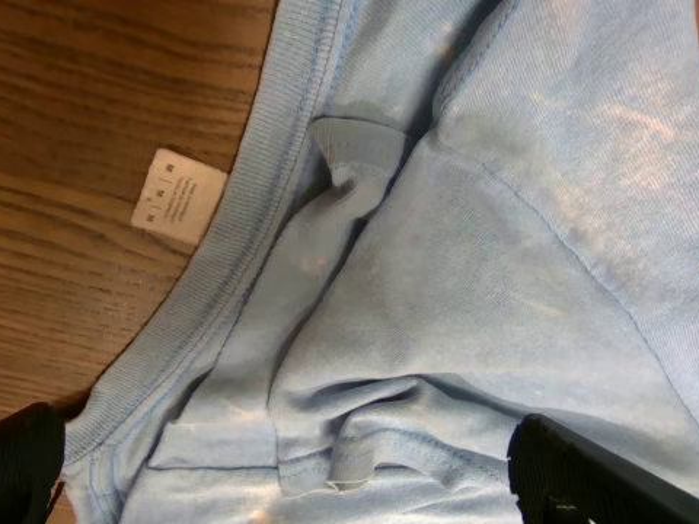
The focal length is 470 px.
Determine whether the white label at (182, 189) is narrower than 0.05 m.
Yep
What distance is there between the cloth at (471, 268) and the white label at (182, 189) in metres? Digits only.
0.092
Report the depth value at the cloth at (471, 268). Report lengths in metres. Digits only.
0.144
